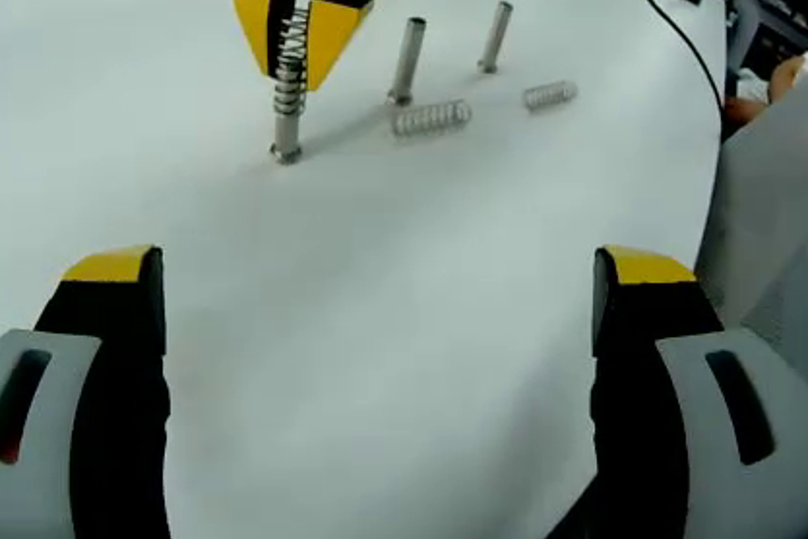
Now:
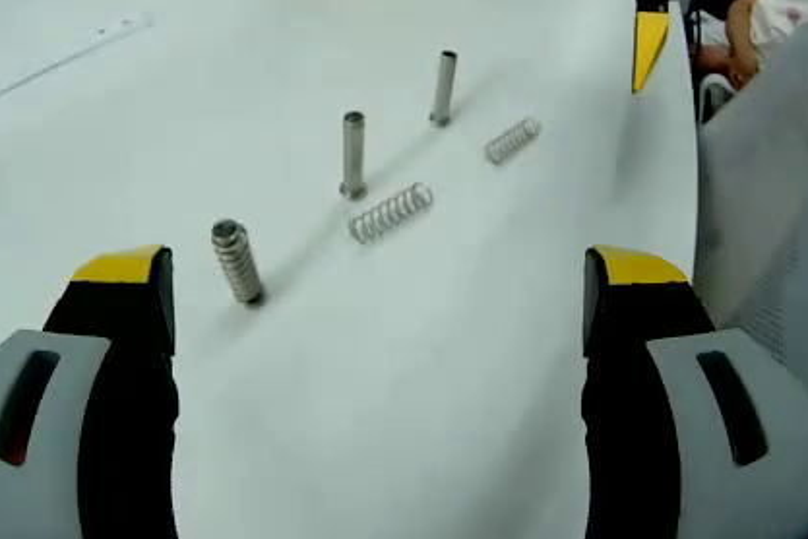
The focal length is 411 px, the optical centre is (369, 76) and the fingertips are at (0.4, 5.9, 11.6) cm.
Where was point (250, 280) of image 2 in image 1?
[293, 131]
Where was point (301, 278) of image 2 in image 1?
[337, 149]
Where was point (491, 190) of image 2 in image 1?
[523, 131]
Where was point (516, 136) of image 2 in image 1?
[553, 93]
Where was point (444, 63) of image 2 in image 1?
[500, 12]
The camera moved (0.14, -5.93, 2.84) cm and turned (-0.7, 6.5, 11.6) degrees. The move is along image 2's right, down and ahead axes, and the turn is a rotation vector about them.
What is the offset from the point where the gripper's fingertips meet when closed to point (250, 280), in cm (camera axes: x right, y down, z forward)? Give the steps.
Match in image 1: (293, 131)
Lens distortion: too large to triangulate
Depth by eye ≈ 16.5 cm
Right of the camera ≈ -5.4 cm
Down from the camera ≈ 9.3 cm
From the fingertips = (right, down, depth) − fingertips = (-5.4, 9.3, 16.5) − (0.4, 5.9, 11.6) = (-5.8, 3.4, 4.9) cm
If I closed now, would that point be between the fingertips? no
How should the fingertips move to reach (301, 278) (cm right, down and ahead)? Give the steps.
Match in image 1: (337, 149)
Lens distortion: too large to triangulate
Depth by eye ≈ 19.0 cm
Right of the camera ≈ -3.5 cm
Down from the camera ≈ 10.3 cm
From the fingertips = (right, down, depth) − fingertips = (-3.5, 10.3, 19.0) − (0.4, 5.9, 11.6) = (-3.9, 4.4, 7.4) cm
If I closed now, would that point be between the fingertips? no
